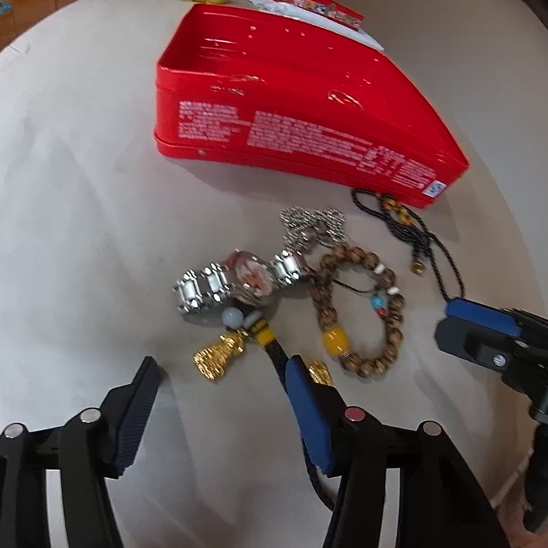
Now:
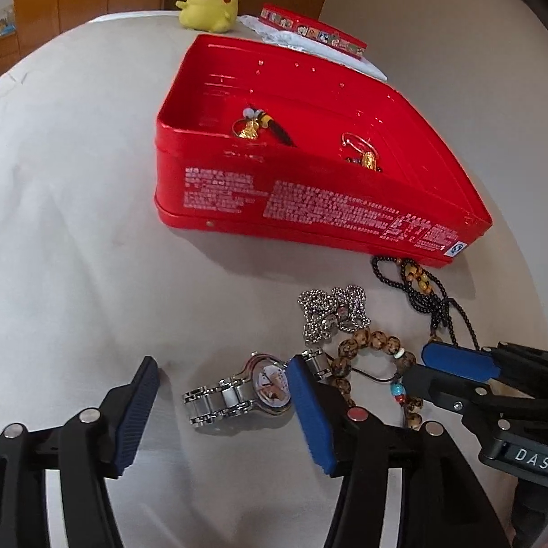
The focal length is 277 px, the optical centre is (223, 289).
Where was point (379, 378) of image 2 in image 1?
[359, 290]
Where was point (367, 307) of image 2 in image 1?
[346, 227]
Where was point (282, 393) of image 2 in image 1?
[264, 285]
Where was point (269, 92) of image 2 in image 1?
[262, 55]
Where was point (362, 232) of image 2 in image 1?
[340, 162]
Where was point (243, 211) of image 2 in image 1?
[230, 140]
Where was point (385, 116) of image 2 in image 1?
[373, 78]
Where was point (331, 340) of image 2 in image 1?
[312, 252]
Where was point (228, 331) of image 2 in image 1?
[216, 236]
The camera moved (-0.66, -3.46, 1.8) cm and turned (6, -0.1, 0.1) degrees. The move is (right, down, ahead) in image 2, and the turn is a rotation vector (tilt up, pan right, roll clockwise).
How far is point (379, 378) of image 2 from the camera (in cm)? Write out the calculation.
In image 1: (359, 290)
Lens distortion: too large to triangulate
Depth ≈ 13.6 cm
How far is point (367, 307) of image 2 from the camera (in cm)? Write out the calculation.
In image 1: (346, 227)
Lens distortion: too large to triangulate
Depth ≈ 15.7 cm
